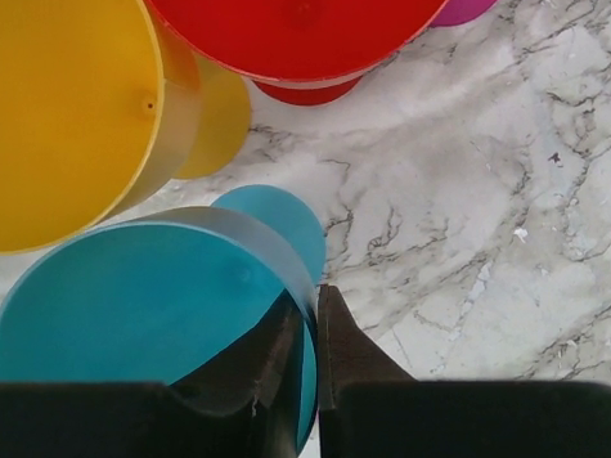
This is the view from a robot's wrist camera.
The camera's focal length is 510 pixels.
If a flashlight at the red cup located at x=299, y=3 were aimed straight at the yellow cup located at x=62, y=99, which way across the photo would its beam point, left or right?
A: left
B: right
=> A
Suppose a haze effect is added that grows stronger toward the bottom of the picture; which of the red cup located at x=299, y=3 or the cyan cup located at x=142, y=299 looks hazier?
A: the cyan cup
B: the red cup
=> A
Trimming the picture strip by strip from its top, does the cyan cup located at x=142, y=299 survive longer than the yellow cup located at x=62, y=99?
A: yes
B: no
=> A
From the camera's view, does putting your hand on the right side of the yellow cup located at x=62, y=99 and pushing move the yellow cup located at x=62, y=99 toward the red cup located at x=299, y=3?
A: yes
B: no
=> B
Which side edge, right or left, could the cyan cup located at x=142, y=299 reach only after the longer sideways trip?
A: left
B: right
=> B
